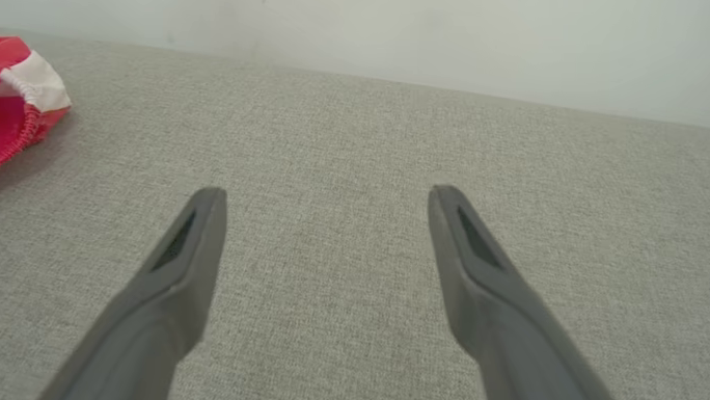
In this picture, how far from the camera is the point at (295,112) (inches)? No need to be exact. around 13 inches
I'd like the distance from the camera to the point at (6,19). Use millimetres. around 592 millimetres
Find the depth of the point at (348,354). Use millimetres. around 190 millimetres
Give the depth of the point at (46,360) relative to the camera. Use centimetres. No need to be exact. around 18 centimetres
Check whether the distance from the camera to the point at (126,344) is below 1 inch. nope
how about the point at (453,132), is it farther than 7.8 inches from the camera yep
